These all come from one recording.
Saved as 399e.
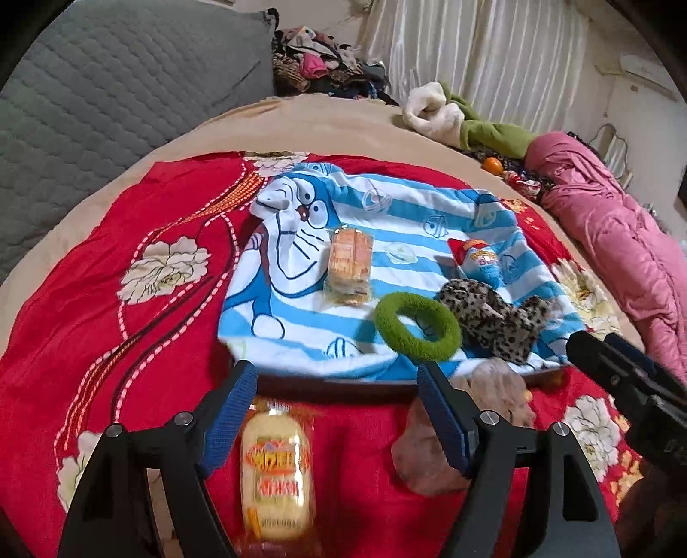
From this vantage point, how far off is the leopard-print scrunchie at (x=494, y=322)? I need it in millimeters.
around 195 mm
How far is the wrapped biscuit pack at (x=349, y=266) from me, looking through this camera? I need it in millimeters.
around 229 mm
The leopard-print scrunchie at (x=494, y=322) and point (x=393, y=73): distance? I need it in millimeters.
around 2449 mm
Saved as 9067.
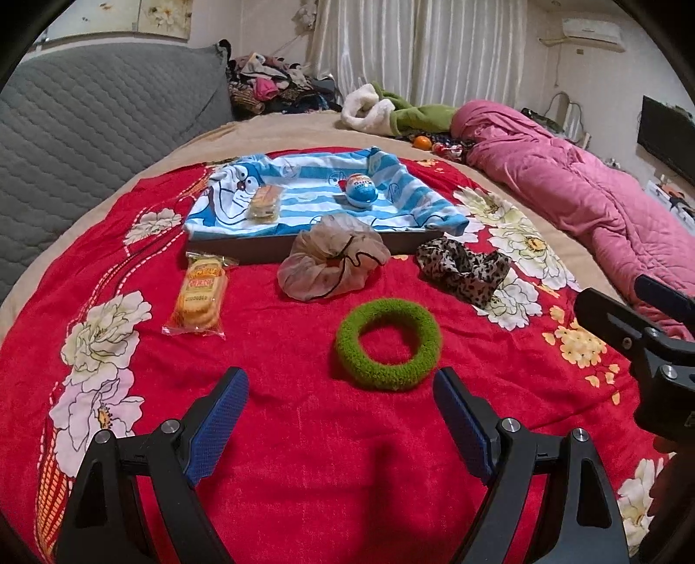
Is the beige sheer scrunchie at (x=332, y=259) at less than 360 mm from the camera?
yes
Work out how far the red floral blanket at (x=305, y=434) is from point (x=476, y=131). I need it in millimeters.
around 921 mm
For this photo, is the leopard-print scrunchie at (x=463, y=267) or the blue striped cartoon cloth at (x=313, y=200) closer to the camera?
the leopard-print scrunchie
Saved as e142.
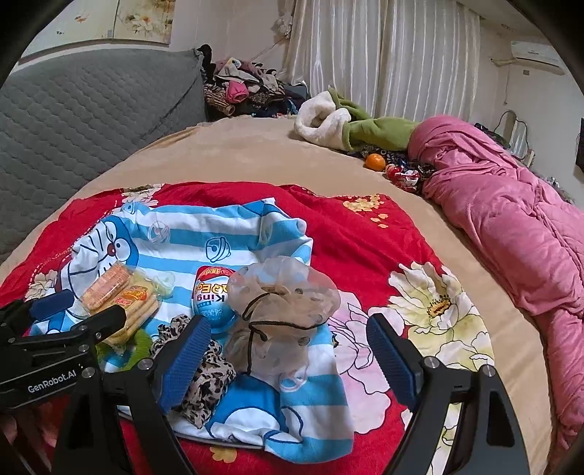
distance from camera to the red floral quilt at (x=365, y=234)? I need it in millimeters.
around 298 mm
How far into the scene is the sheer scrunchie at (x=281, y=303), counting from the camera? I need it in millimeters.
around 140 mm
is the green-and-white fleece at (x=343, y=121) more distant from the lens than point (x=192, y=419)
yes
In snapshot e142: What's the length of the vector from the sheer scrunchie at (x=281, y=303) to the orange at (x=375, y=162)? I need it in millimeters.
around 647 mm
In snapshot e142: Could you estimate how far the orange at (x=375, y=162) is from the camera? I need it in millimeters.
around 628 mm
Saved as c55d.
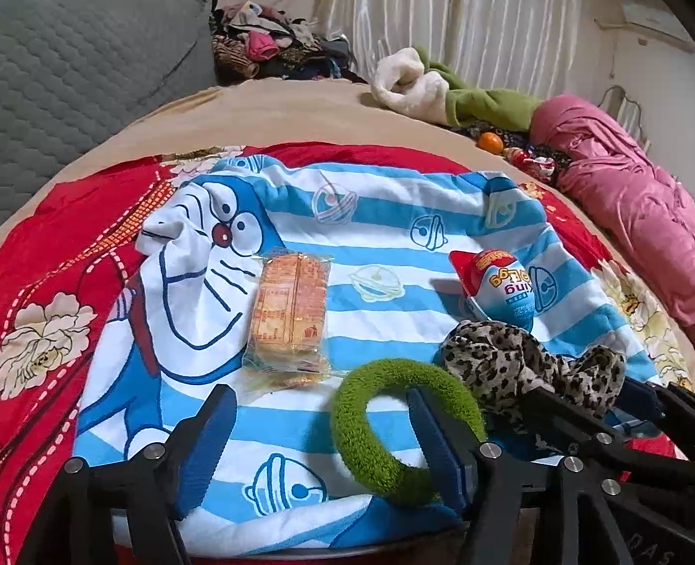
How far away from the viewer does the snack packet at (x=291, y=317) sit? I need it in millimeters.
around 153 mm
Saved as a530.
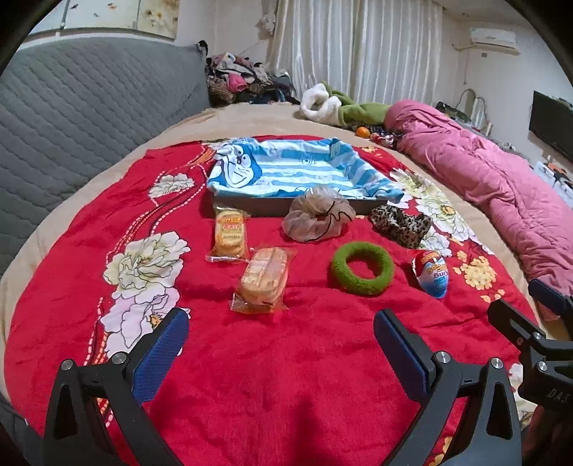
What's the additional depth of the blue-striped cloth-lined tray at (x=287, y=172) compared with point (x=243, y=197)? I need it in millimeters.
around 147 mm
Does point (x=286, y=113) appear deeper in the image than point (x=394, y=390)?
yes
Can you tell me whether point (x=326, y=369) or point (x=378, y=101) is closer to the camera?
point (x=326, y=369)
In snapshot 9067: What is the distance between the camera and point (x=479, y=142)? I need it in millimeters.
around 664 mm
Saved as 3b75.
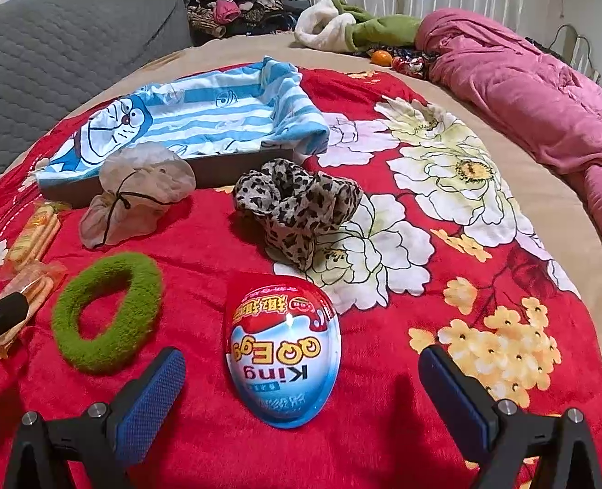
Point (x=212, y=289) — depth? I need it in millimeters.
around 160 mm
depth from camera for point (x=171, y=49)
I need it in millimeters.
around 1131 mm
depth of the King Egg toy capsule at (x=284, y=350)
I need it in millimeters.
around 102 mm
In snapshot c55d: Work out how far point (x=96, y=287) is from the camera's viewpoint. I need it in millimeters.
around 167 mm
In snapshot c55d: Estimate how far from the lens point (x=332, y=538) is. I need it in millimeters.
around 79 mm
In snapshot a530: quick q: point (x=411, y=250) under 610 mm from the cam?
yes
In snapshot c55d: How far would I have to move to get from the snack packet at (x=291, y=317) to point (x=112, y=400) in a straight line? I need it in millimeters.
around 97 mm
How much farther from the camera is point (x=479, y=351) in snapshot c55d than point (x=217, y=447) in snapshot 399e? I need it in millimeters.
86 mm
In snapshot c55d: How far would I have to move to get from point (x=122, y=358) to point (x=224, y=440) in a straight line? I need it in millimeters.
around 62 mm
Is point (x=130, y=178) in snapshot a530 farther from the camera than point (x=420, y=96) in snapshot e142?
no
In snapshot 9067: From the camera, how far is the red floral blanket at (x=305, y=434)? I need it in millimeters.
around 146 mm
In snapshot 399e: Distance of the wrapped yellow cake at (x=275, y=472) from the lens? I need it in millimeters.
around 116 mm
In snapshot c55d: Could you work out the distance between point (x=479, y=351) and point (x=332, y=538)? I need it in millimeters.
around 119 mm
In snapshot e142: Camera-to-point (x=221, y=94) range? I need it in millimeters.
around 1238 mm
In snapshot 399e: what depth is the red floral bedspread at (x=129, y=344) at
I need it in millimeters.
around 161 mm
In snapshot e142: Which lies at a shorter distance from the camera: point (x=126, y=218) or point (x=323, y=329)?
point (x=323, y=329)
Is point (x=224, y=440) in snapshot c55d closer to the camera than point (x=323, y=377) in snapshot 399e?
yes
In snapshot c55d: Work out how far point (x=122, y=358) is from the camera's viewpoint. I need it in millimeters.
around 104 mm
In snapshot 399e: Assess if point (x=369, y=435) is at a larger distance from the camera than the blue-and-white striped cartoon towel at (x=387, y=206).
no
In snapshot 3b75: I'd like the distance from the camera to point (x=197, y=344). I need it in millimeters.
around 136 mm
